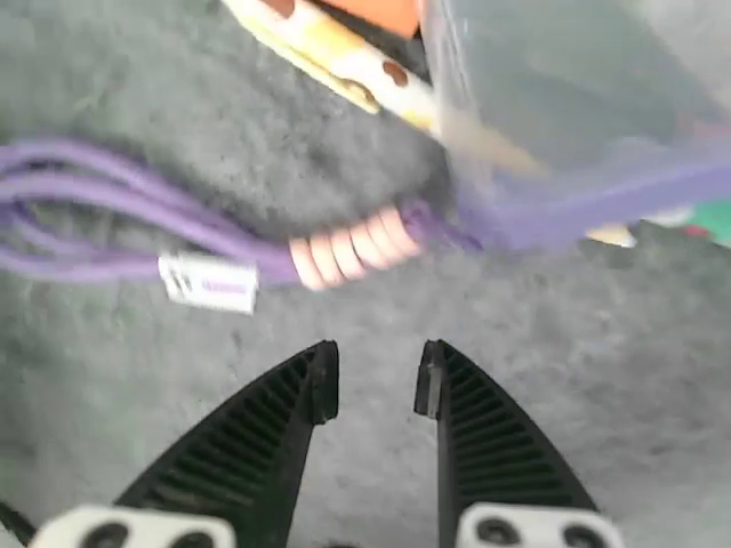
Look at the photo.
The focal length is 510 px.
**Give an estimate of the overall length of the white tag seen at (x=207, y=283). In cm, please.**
3.2 centimeters

